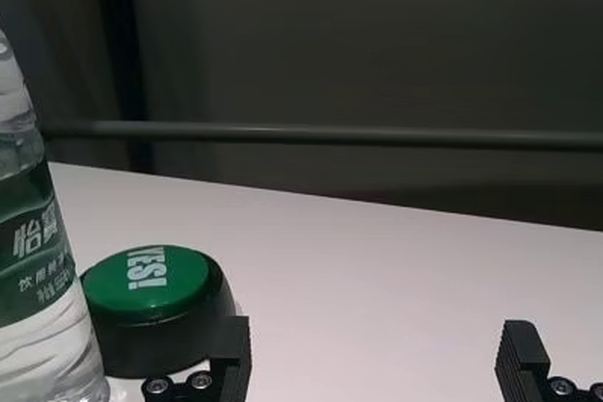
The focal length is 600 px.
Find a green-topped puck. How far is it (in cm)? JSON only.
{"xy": [159, 299], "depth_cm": 26.7}
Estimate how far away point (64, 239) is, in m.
0.226
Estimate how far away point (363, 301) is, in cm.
33.9
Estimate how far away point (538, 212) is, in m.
0.750
